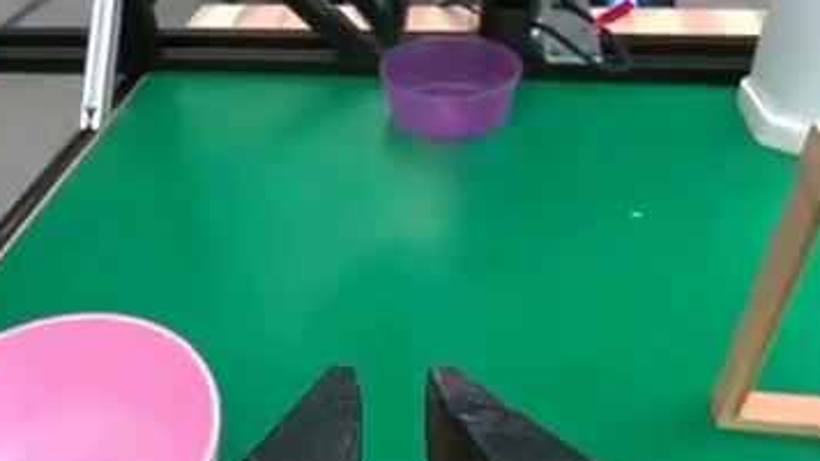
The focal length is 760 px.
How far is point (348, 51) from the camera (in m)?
0.74
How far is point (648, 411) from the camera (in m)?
0.40
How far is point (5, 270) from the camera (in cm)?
53.6
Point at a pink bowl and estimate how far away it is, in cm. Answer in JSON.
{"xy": [44, 452], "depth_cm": 38.0}
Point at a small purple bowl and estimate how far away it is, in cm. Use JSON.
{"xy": [448, 74], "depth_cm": 68.9}
